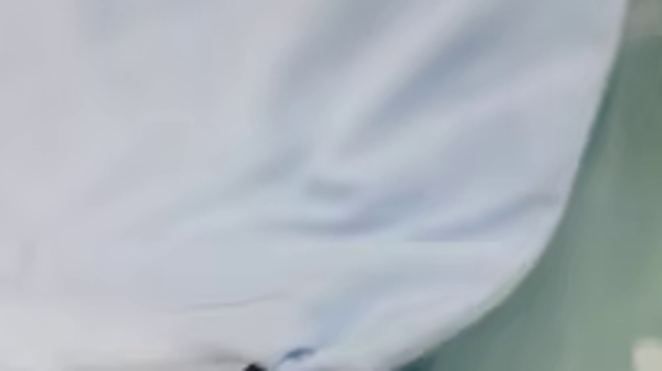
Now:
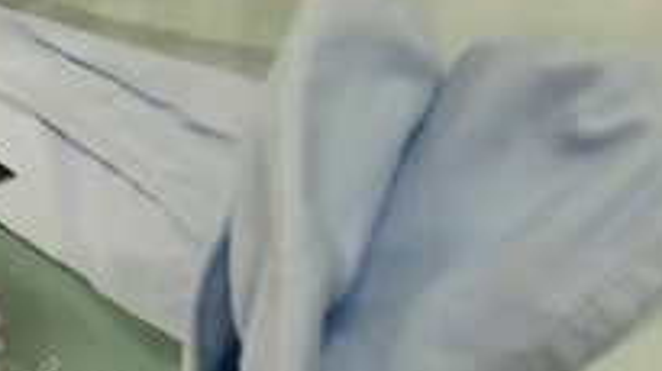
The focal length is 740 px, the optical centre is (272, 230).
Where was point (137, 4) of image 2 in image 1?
out of view
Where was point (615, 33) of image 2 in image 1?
out of view
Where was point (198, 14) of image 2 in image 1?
out of view
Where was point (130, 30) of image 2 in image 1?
out of view
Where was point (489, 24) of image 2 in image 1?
out of view
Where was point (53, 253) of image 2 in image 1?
out of view
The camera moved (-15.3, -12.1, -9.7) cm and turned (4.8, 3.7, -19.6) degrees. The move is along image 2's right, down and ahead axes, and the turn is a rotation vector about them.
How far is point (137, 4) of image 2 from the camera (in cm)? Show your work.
Match in image 1: out of view, so can't triangulate
Depth by eye ≈ 46.9 cm
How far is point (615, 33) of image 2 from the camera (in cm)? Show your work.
Match in image 1: out of view, so can't triangulate
Depth by eye ≈ 30.8 cm
